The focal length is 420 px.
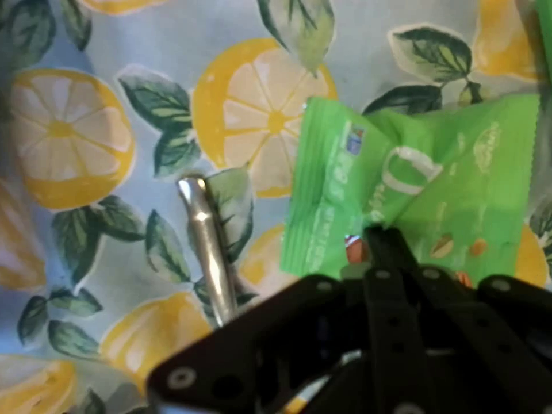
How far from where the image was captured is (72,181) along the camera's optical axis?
242mm

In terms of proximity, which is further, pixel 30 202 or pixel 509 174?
pixel 30 202

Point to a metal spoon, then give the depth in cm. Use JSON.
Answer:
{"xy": [211, 253], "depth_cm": 22.9}

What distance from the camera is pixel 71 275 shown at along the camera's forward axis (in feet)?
0.80

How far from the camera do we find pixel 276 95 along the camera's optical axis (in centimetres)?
20.8

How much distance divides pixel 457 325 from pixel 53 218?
0.734 feet

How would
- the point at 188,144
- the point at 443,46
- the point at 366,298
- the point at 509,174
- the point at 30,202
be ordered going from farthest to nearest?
the point at 30,202
the point at 188,144
the point at 443,46
the point at 509,174
the point at 366,298

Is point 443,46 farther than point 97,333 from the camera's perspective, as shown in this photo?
No

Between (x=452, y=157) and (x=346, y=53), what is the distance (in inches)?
2.97

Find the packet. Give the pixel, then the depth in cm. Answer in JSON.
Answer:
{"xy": [473, 167], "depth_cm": 15.4}

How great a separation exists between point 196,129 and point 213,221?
0.05 metres

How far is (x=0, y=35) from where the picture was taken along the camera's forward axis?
0.768 ft

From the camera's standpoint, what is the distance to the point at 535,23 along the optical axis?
0.17m

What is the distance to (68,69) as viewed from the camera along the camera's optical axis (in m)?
0.23

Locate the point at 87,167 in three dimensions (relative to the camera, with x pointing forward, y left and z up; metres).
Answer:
(0.239, 0.102, 0.021)

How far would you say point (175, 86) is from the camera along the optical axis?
218mm

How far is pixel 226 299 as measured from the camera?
0.23m

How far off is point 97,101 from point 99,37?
3.2cm

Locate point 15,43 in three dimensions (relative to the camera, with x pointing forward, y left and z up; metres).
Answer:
(0.233, 0.136, 0.086)
